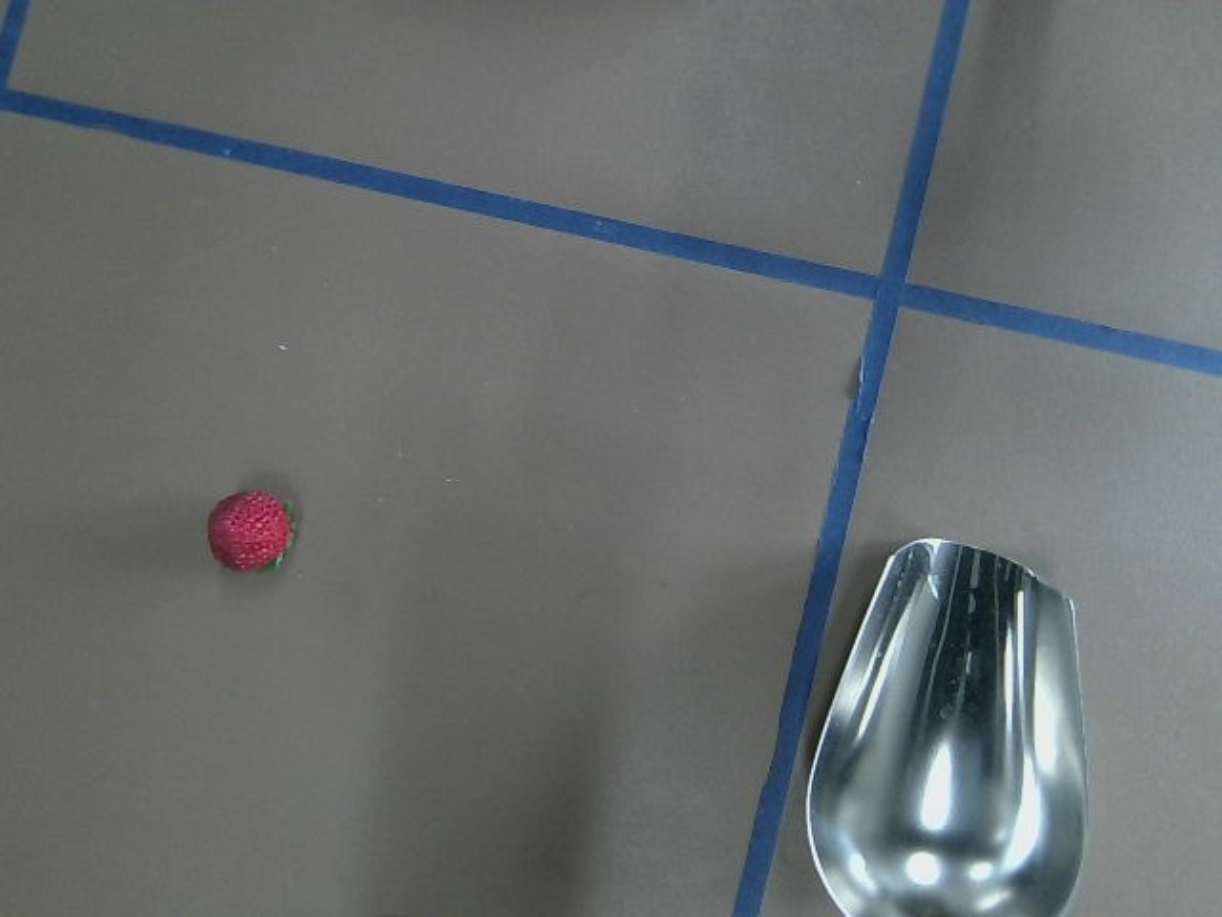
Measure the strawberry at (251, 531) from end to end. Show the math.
Actual size ≈ 3.0 cm
Edges: (251, 491), (251, 568)
Size in the image = 568 − 491 = 77 px
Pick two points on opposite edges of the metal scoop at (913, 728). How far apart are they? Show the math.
Actual size ≈ 9.4 cm
Edges: (823, 728), (1081, 728)
Size in the image = 1081 − 823 = 258 px
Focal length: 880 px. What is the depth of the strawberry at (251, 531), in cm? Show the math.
Depth = focal length × actual size / size in the image = 880 × 3.0 / 77 = 34.3 cm
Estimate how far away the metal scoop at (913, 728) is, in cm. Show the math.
Depth = focal length × actual size / size in the image = 880 × 9.4 / 258 = 32.1 cm
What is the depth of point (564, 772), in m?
0.355
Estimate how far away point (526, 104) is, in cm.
37.5
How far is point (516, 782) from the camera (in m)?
0.355
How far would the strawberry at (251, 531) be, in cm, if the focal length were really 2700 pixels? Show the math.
Depth = focal length × actual size / size in the image = 2700 × 3.0 / 77 = 105.2 cm
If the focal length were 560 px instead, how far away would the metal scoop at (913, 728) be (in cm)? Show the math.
Depth = focal length × actual size / size in the image = 560 × 9.4 / 258 = 20.4 cm
